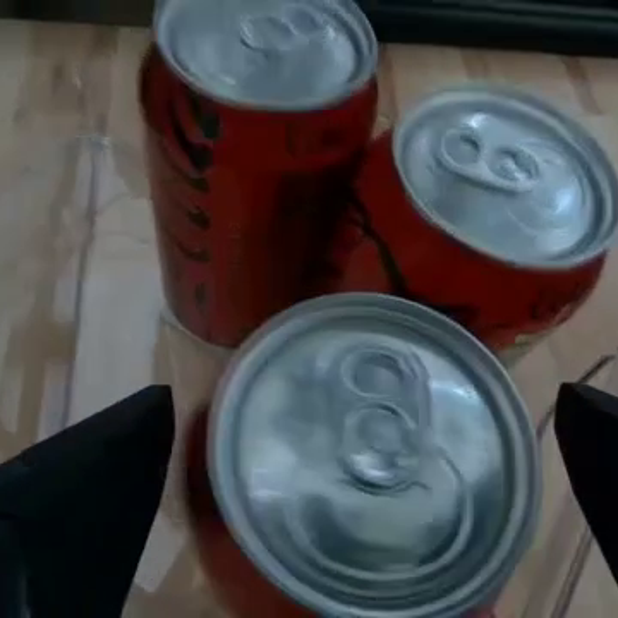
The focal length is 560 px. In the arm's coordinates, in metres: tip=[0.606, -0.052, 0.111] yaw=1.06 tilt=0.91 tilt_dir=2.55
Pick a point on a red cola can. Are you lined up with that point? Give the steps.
Red cola can: at (363, 462)
Going straight down, the gripper lands at: (355, 406)
Offset right in the image ≈ -0.002 m
Offset up in the image ≈ -0.015 m
Image right, in the arm's axes = (cos(yaw), sin(yaw)) = (cos(1.06), sin(1.06)) = (0.489, 0.872)
Image up, in the arm's axes = (-sin(yaw), cos(yaw)) = (-0.872, 0.489)
Move = offset right * image right + offset up * image up = -0.002 * (0.489, 0.872) + (-0.015) * (-0.872, 0.489) = (0.012, -0.009) m
New position = tip + move = (0.606, -0.052) + (0.012, -0.009) = (0.618, -0.061) m
Length of the move = sqrt(0.012^2 + (-0.009)^2) = 0.015 m
Lined up (within 0.02 m)? 0.015 < 0.02, so yes
